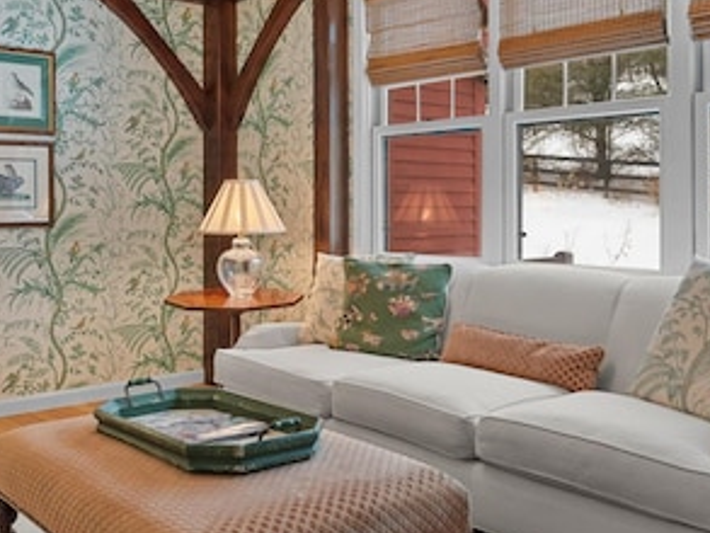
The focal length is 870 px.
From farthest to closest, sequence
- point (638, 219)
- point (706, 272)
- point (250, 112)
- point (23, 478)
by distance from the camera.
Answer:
point (250, 112)
point (638, 219)
point (706, 272)
point (23, 478)

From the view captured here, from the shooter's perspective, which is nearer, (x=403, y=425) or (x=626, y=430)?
(x=626, y=430)

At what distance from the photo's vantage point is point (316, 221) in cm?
462

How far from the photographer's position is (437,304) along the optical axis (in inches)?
143

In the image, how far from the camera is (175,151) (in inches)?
204

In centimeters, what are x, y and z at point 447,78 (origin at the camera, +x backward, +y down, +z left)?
(-420, -92, -45)

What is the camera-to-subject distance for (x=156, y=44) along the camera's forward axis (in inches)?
197

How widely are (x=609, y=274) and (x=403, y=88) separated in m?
1.70

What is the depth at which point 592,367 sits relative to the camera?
299 centimetres

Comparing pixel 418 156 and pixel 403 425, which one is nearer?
pixel 403 425

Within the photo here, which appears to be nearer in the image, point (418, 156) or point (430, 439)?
point (430, 439)

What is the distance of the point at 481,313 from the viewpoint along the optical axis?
3.51 meters

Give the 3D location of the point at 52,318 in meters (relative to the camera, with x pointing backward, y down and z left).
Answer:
(-4.75, 0.29, 1.68)

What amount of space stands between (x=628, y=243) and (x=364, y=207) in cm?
148

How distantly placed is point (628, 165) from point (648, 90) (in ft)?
1.00

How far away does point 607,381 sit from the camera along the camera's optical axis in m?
3.04

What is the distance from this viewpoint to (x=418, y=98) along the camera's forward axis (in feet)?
14.4

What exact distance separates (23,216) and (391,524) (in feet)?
10.7

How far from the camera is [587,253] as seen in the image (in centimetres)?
370

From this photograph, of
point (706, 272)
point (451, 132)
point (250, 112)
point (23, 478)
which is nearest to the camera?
point (23, 478)

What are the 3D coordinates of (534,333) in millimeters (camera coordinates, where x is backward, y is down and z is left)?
(-3291, 241, -662)

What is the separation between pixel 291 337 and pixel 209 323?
1.48 m

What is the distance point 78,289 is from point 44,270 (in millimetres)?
234
